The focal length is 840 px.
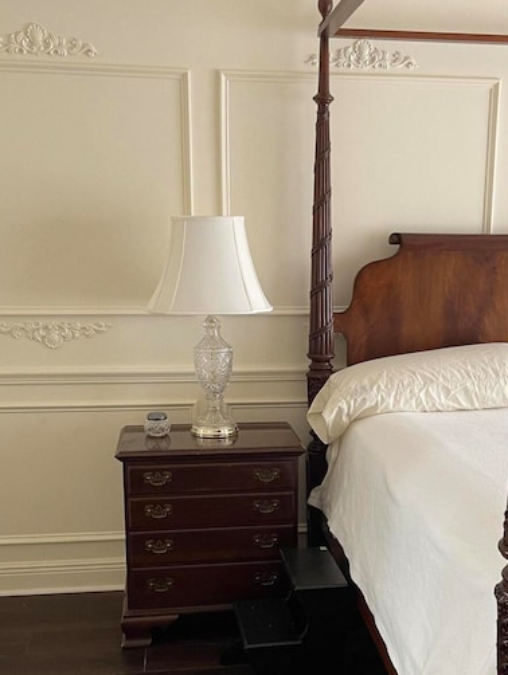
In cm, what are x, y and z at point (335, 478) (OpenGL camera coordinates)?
(29, -50, -295)

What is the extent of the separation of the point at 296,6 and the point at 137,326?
1341 millimetres

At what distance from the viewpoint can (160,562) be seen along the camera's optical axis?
2.89 metres

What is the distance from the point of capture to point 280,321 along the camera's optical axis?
3373 millimetres

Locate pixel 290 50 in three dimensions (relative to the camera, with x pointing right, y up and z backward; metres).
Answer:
(0.14, 1.08, -3.28)

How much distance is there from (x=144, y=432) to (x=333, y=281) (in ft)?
3.14

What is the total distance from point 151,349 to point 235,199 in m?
0.67

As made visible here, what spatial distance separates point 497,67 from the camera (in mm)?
3349

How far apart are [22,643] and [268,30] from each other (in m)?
2.41

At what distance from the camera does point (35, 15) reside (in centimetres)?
318

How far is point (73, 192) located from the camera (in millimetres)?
3250

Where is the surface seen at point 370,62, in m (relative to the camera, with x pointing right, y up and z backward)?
(0.45, 1.04, -3.29)

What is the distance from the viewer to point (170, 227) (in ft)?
10.8

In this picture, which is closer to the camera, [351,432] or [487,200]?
[351,432]

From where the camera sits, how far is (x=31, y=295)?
129 inches

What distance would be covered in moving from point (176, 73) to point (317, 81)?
525 mm

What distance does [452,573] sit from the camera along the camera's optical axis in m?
1.71

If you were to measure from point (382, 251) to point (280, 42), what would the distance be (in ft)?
2.86

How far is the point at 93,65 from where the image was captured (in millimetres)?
3206
